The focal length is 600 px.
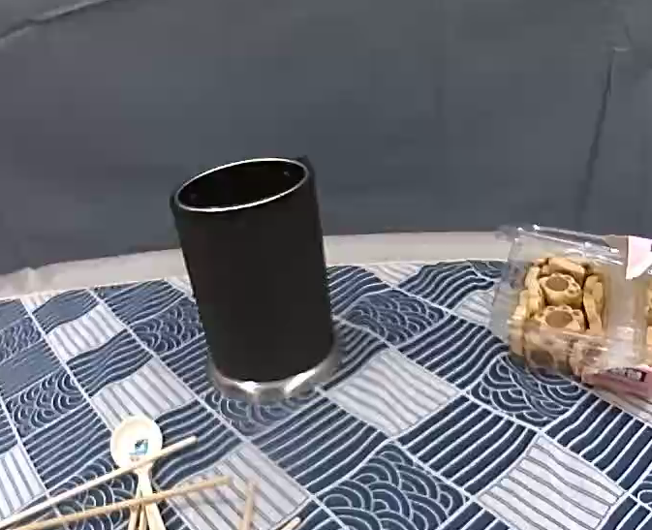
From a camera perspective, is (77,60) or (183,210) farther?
(77,60)

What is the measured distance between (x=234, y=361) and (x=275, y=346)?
0.04 metres

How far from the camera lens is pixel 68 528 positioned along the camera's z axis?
0.37m

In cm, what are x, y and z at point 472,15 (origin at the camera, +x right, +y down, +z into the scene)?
(12.9, -24.2, 52.0)

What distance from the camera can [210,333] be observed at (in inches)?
18.12

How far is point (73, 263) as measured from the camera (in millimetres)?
730

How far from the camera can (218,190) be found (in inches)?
18.56

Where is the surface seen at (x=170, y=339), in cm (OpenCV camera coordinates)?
(-14.7, 6.6, 54.9)

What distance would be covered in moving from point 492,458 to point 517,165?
32.8 cm

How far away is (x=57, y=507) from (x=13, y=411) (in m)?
0.15

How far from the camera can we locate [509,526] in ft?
1.07

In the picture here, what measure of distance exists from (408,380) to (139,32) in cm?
43.9

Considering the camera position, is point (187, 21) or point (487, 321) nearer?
point (487, 321)

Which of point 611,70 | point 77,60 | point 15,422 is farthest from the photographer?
point 77,60

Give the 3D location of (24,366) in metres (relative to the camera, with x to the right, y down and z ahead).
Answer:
(-0.310, 0.088, 0.552)

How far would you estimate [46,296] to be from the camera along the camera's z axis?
26.25 inches

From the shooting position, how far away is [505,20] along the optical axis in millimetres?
516

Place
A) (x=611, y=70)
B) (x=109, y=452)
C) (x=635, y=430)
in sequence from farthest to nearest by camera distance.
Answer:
(x=611, y=70) → (x=109, y=452) → (x=635, y=430)

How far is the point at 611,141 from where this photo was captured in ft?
1.82

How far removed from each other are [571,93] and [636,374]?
296 millimetres

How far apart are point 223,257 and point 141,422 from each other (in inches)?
5.69

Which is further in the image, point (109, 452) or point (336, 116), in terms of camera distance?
point (336, 116)

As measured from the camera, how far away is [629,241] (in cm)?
36.2
